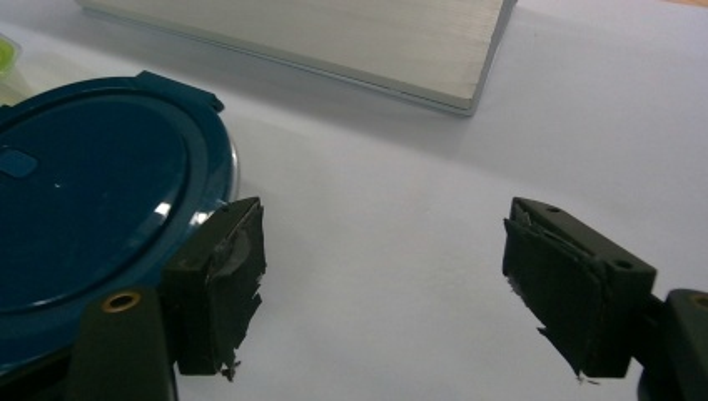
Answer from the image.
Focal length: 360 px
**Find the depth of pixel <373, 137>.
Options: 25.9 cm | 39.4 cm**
25.9 cm

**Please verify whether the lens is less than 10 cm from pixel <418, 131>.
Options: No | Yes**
No

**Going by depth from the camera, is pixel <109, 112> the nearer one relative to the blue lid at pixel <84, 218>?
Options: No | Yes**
No

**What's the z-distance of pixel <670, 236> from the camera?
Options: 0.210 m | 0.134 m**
0.210 m

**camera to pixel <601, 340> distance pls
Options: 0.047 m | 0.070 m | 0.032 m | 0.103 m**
0.070 m

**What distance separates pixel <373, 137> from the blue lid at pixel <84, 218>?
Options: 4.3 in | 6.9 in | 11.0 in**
6.9 in

